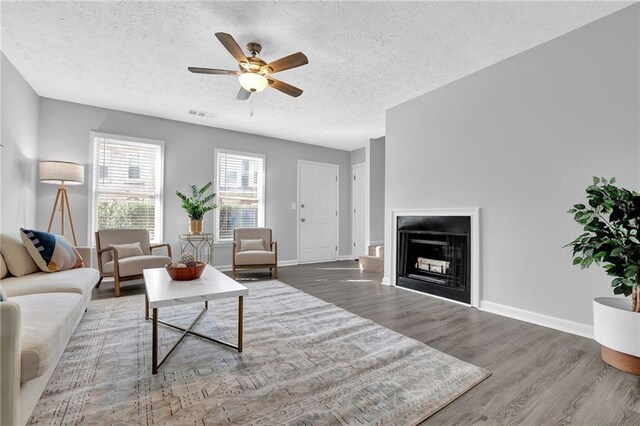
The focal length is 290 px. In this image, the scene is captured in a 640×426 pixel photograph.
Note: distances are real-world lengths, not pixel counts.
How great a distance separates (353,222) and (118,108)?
4994 mm

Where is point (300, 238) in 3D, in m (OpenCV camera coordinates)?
(-0.42, 0.55, 6.28)

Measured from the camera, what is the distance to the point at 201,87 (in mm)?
3699

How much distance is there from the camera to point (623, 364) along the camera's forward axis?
6.08 ft

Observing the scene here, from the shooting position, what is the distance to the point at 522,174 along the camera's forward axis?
2.86 meters

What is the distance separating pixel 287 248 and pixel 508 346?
4398 mm

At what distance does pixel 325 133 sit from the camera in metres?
5.67

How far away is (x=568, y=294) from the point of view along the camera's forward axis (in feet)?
8.32

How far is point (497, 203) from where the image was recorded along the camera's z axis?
3061 mm

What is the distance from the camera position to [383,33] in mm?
2605

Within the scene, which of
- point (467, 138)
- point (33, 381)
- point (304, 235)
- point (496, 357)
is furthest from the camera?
point (304, 235)

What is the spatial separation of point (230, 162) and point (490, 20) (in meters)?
4.41

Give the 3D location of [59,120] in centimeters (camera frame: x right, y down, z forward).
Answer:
(-368, -131, 411)

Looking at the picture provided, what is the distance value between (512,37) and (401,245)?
2597 millimetres

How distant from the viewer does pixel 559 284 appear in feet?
8.51

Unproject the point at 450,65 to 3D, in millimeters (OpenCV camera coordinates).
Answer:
(1400, -1582, 3115)

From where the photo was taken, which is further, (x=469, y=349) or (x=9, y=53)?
(x=9, y=53)

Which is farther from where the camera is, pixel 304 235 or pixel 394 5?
pixel 304 235

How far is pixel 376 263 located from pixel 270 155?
299 centimetres

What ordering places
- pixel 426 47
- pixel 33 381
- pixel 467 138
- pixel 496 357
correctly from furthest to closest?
pixel 467 138 > pixel 426 47 > pixel 496 357 > pixel 33 381

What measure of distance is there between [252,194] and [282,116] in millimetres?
1744

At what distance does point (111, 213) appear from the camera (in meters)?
4.46

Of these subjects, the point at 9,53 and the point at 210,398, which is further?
the point at 9,53
